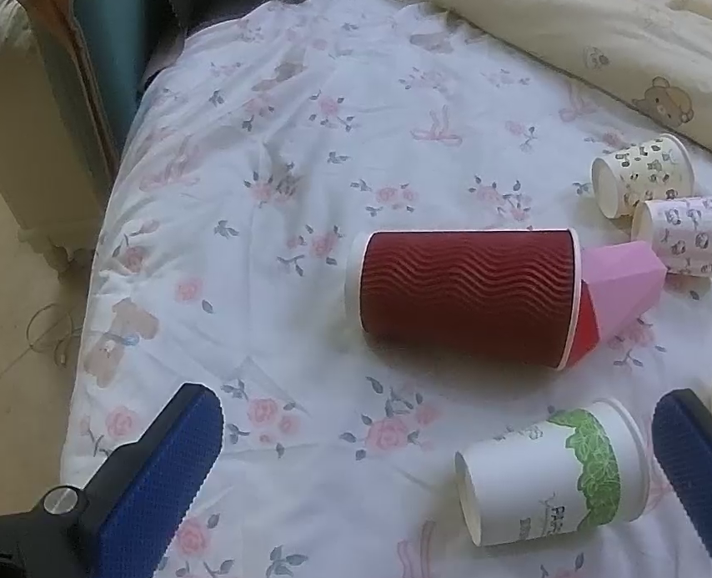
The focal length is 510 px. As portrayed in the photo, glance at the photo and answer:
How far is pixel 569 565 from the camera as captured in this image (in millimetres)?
234

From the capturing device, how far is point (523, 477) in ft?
0.701

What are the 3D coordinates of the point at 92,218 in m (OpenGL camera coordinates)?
(-0.483, 0.116, -0.842)

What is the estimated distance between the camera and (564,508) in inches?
8.16

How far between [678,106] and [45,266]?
1192 millimetres

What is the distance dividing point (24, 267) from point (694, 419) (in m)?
1.251

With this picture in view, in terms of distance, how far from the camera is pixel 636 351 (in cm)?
31.0

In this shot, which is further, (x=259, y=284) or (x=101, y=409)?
(x=259, y=284)

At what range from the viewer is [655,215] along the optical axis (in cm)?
32.7

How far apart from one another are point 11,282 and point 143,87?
0.784 m

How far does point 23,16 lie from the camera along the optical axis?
51.4 centimetres

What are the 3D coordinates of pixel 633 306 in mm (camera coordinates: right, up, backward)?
(168, -13, -282)

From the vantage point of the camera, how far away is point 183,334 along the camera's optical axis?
1.039 ft

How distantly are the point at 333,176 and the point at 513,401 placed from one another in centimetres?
23.3

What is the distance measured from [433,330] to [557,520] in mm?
125

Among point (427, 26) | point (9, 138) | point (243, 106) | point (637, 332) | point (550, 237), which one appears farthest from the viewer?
point (9, 138)

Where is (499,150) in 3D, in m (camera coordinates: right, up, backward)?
(0.130, 0.127, -0.445)

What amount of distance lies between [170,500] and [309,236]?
29.9cm

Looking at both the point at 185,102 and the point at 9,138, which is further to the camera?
the point at 9,138

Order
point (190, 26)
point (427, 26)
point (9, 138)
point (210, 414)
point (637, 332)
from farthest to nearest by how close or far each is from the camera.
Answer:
1. point (9, 138)
2. point (427, 26)
3. point (190, 26)
4. point (637, 332)
5. point (210, 414)

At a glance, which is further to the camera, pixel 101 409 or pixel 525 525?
pixel 101 409

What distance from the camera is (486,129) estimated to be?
46.3 centimetres

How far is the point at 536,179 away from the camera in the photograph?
42.5 centimetres
